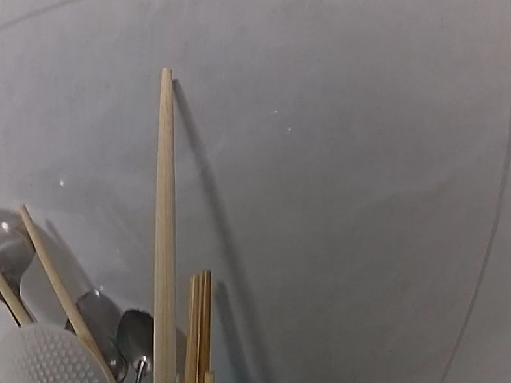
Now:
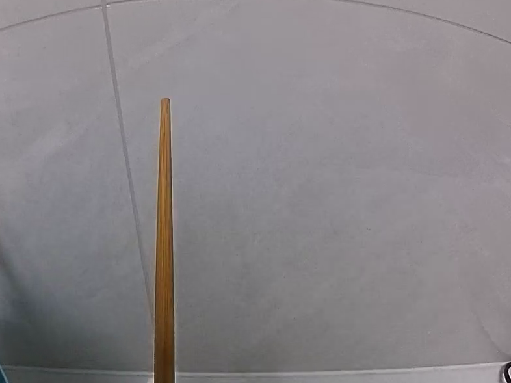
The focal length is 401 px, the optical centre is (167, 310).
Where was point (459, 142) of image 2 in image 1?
out of view
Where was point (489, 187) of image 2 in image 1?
out of view
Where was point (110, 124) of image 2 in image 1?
[489, 180]
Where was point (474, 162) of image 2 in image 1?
out of view
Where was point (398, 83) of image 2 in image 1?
out of view
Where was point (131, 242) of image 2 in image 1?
[442, 352]
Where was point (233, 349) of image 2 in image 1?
out of view
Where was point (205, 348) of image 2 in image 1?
out of view
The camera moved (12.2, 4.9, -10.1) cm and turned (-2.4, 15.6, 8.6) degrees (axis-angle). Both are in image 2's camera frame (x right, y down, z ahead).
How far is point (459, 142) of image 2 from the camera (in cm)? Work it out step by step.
Match in image 1: out of view, so can't triangulate
Depth by eye ≈ 21.2 cm
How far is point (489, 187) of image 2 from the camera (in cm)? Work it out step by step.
Match in image 1: out of view, so can't triangulate
Depth by eye ≈ 22.8 cm
